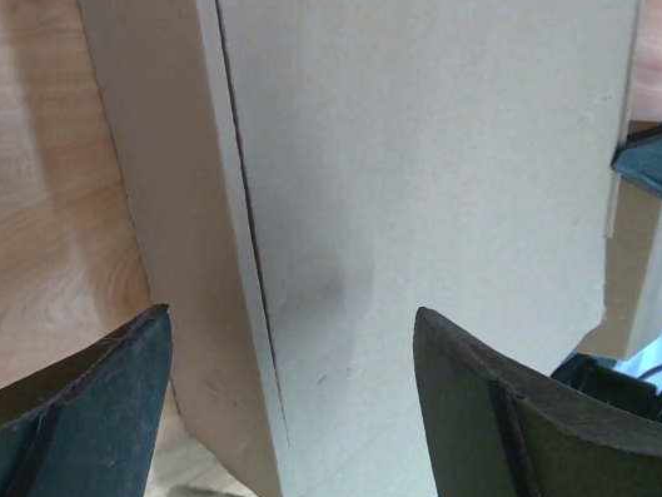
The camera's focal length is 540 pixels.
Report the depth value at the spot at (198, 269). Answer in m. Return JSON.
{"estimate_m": 0.153}

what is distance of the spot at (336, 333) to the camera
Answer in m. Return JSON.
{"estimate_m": 0.166}

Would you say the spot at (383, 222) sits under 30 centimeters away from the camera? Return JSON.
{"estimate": true}

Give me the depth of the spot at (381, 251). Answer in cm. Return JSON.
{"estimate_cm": 17.4}

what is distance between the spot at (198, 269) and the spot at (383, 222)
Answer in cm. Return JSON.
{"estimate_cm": 5.9}

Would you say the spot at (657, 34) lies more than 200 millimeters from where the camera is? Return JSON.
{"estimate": true}

